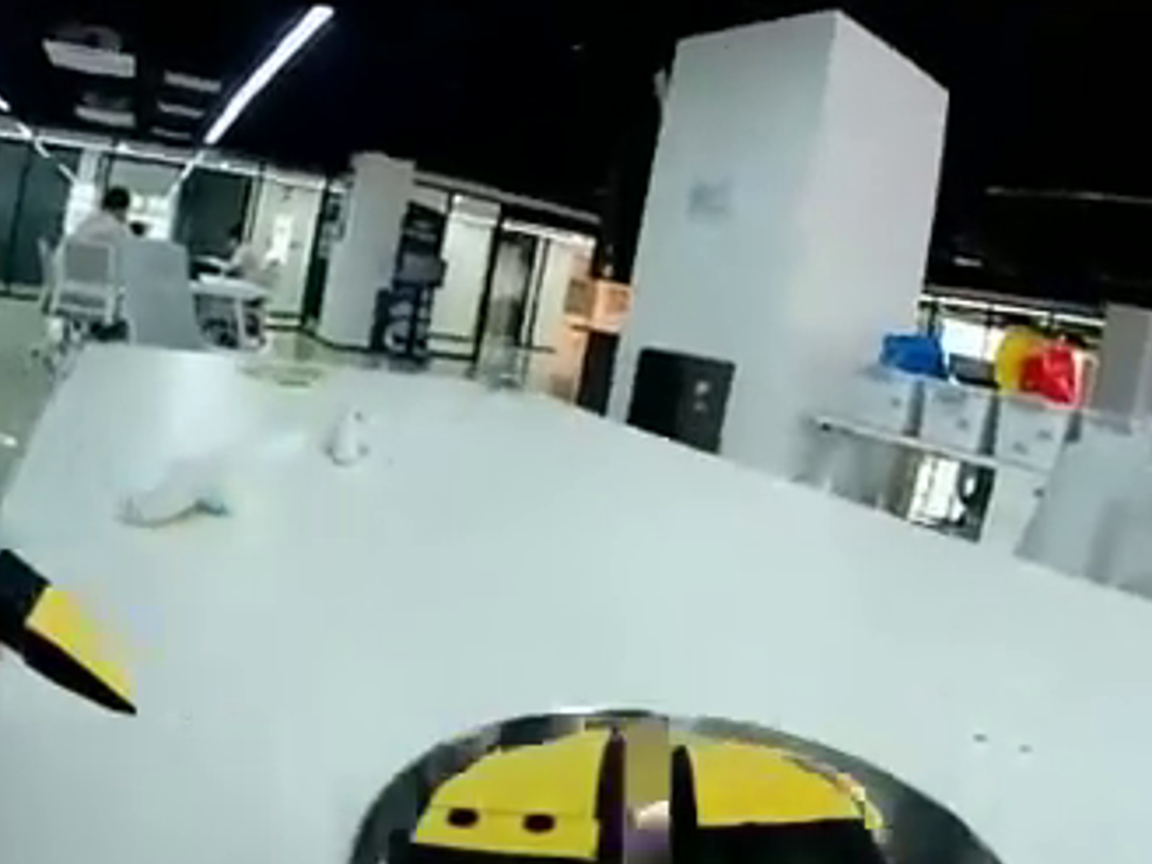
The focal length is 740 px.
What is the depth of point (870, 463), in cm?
308.1
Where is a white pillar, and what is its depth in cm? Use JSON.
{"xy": [796, 162], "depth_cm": 298.0}
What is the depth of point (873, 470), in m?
3.086
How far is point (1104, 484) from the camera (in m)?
1.225
